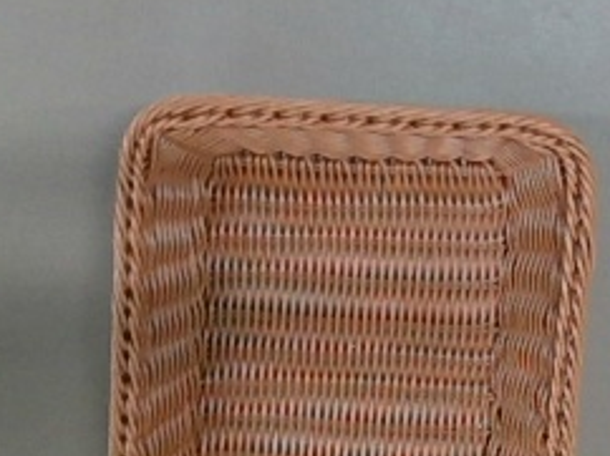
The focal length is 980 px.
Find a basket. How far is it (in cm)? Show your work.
Pixel: (351, 280)
Edge pixels: (114, 408), (575, 425)
Size in pixels = sqrt((575 - 114)^2 + (425 - 408)^2) = 461 px
Actual size ≈ 24.2 cm
Distance from the camera = focal length * actual size / size in pixels = 980 * 24.2 / 461 = 51.4 cm
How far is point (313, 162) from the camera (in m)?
0.552
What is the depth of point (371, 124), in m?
0.506
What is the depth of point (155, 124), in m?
0.498
